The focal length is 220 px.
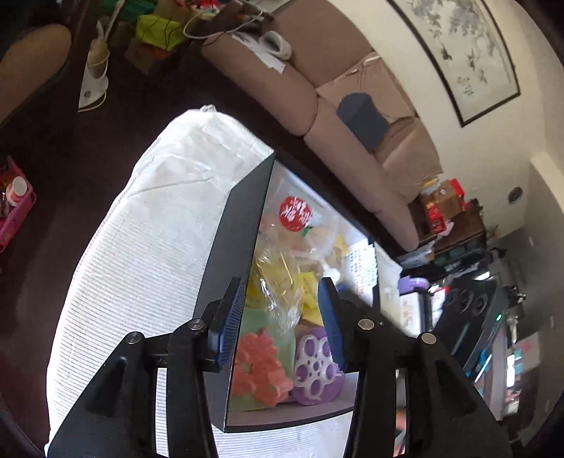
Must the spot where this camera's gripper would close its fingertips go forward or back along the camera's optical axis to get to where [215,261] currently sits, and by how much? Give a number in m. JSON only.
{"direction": "forward", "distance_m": 0.124}

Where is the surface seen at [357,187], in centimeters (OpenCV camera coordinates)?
(40.7, -20.6, 108.2)

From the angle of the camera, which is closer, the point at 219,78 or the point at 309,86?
the point at 219,78

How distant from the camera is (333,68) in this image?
3.379 feet

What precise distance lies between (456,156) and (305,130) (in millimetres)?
1810

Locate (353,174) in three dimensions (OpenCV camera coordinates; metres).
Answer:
(0.373, -0.266, 1.037)

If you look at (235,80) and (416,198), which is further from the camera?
(416,198)

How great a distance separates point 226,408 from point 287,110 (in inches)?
37.33

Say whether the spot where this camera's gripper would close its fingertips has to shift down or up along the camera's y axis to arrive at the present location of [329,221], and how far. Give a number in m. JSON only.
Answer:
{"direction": "up", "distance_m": 0.044}

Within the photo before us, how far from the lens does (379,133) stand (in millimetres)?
1193

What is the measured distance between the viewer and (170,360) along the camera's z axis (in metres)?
0.06

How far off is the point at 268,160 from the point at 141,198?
18.0 cm

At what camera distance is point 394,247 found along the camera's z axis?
145.4 centimetres

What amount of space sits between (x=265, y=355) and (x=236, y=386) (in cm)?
5.3

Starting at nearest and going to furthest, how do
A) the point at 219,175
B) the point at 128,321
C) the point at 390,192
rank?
the point at 128,321 → the point at 219,175 → the point at 390,192

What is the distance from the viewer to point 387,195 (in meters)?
1.23

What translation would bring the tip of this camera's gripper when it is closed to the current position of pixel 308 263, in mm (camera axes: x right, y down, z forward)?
(42, 19, 184)

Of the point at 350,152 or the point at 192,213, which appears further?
the point at 350,152

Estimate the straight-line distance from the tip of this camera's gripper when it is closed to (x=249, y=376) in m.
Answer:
0.16

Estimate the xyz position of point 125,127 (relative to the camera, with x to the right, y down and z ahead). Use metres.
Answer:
(-0.606, -0.392, 0.628)

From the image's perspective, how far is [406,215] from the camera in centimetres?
142.1

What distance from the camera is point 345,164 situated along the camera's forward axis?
1.00 metres

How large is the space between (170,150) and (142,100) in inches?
29.30

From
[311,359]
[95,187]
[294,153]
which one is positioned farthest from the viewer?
[294,153]

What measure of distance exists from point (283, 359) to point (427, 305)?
656 mm

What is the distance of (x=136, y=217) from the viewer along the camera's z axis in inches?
9.17

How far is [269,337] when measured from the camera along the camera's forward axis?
0.23 meters
